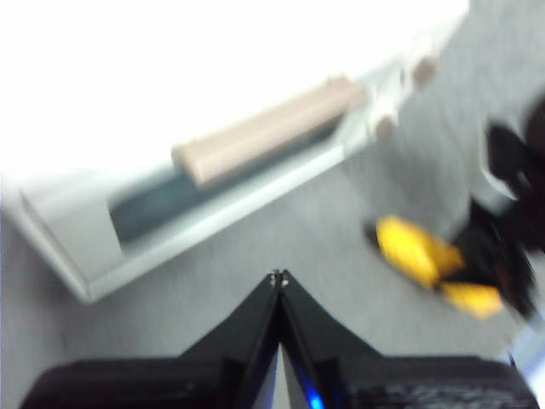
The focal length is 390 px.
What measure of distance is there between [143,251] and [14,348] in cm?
13.1

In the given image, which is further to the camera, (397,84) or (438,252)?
(438,252)

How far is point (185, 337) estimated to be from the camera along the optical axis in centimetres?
35.1

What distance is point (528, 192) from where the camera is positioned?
11.26 inches

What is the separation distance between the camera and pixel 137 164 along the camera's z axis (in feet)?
0.714

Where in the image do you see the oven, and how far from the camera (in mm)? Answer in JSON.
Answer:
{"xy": [256, 196], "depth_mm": 379}

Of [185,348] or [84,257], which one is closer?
[84,257]

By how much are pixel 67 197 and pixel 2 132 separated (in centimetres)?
4.2

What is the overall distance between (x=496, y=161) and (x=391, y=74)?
11.2cm

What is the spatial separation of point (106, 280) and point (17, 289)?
0.087 m

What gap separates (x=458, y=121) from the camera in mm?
561

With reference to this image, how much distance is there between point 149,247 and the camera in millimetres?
327

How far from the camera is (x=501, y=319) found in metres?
0.425

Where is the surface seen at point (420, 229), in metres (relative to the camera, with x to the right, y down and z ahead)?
(0.167, 0.029, 0.459)

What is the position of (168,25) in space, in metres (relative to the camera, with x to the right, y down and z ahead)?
(-0.066, -0.106, 0.230)

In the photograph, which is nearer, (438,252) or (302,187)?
(438,252)

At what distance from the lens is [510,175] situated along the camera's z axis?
29.1 centimetres

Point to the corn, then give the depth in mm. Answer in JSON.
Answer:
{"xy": [409, 247], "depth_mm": 396}

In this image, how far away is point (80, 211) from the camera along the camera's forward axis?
22.3 cm
